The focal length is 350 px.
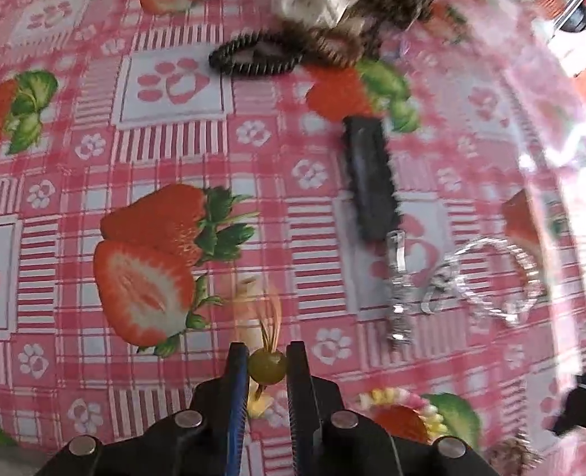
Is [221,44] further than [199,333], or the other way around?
[221,44]

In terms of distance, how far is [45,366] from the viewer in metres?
0.14

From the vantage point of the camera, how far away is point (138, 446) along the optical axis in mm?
65

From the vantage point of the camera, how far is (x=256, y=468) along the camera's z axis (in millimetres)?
140

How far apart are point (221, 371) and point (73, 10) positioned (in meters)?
0.32

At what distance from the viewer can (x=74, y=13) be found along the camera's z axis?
21.4 cm

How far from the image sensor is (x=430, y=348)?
0.579 ft

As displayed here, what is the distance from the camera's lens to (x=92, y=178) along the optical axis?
0.17m

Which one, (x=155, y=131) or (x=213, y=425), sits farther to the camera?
(x=155, y=131)

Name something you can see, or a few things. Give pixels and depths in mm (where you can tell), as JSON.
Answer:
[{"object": "table", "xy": [175, 149], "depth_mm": 185}, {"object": "yellow hair tie", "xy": [265, 367]}, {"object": "black hair clip", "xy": [369, 183], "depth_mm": 194}]

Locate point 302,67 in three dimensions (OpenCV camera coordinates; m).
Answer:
(0.008, -0.120, 0.224)

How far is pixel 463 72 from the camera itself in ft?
0.87

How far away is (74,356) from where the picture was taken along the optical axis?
0.14m

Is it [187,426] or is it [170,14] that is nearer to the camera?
[187,426]

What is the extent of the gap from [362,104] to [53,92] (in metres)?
0.22

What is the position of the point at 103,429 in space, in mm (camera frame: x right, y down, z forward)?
(-92, 92, 132)

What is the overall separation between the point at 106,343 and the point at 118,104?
0.478 ft

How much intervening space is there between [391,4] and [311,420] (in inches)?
12.48
